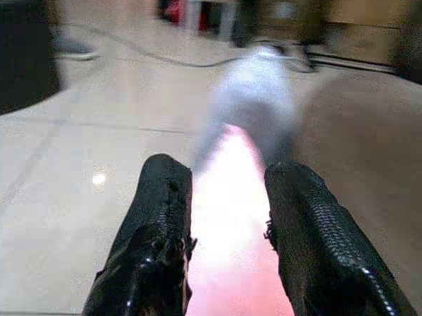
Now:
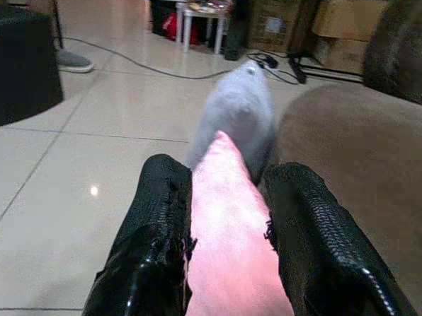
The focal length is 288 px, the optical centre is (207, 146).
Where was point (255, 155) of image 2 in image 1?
[267, 150]
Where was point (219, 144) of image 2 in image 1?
[226, 139]
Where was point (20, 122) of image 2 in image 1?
[20, 111]
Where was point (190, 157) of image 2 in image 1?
[194, 152]
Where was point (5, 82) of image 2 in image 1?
[3, 69]
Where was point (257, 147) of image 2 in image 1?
[269, 142]
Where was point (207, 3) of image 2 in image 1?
out of view
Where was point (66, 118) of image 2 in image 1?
[68, 107]
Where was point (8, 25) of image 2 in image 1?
[4, 8]
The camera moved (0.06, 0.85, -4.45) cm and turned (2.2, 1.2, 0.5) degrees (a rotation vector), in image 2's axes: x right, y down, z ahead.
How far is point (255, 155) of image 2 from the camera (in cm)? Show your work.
Match in image 1: (267, 150)
Lens distortion: small
Without the rotation = (267, 150) rotated by (-2.2, -1.2, -0.5) degrees = (261, 161)
Shift in x = 261 - 255 = 6 px, too small to triangulate
Estimated depth ≈ 46.5 cm
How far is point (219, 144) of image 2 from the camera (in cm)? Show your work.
Match in image 1: (226, 139)
Lens distortion: small
Without the rotation = (226, 139) rotated by (-2.2, -1.2, -0.5) degrees = (220, 150)
Shift in y = 150 - 144 = 6 px, too small to triangulate
Estimated depth ≈ 42.5 cm
